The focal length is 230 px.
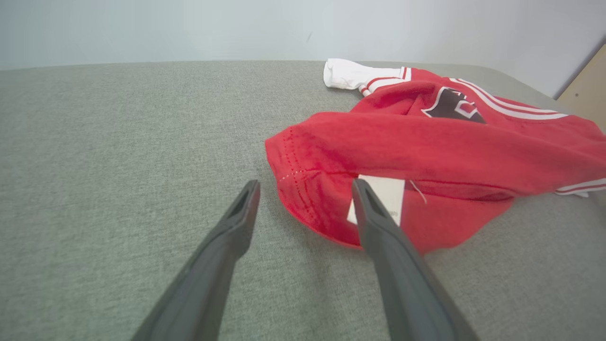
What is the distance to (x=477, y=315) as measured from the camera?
133mm

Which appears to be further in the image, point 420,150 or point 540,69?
point 540,69

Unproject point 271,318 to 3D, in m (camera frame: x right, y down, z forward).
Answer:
(-0.016, 0.069, 0.114)

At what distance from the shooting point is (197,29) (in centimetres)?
42.2

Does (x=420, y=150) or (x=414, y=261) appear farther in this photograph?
(x=420, y=150)

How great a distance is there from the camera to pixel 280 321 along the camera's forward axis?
114 millimetres

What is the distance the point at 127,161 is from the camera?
15.8cm

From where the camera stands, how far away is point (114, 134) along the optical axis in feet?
0.573

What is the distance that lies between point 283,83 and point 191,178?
17.4 cm

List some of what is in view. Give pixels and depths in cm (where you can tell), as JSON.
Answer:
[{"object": "tan board", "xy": [587, 80]}, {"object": "hem", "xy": [312, 199], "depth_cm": 12.7}]

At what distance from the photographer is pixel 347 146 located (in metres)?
0.131

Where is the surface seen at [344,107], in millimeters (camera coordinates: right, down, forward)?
(45, -81, 249)

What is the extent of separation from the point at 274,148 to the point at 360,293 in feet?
0.322

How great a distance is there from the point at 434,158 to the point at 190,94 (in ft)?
0.747

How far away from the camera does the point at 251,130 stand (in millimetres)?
198

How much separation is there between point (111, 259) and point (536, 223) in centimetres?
30.8

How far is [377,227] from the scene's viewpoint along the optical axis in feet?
0.262

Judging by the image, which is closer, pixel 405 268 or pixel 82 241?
pixel 405 268
